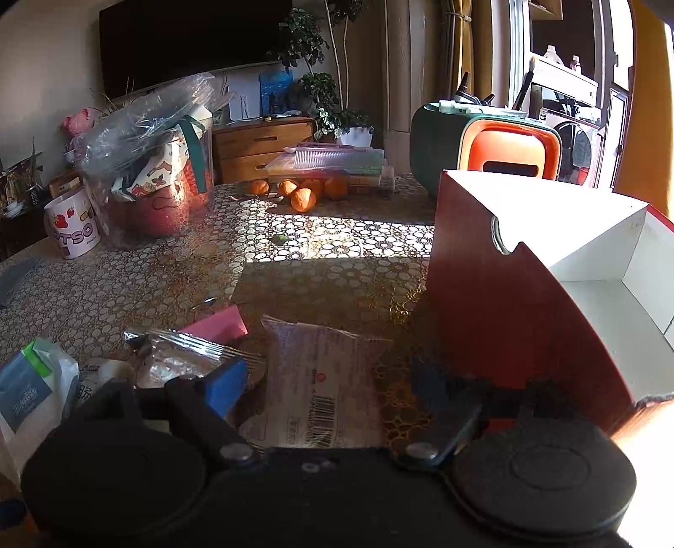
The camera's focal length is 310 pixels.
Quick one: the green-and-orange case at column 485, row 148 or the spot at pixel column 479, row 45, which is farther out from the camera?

The spot at pixel column 479, row 45, it's more distant.

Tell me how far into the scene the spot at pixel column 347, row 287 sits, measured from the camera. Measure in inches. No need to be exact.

The spot at pixel column 347, row 287 sits about 11 inches away.

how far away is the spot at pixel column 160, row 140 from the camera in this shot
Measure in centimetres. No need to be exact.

The spot at pixel column 160, row 140 sits about 33 centimetres away.

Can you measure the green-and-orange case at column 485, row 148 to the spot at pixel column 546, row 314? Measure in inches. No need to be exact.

Roughly 11 inches.

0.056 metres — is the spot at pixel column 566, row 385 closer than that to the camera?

Nope.

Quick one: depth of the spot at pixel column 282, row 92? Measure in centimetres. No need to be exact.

Estimated at 156 centimetres.

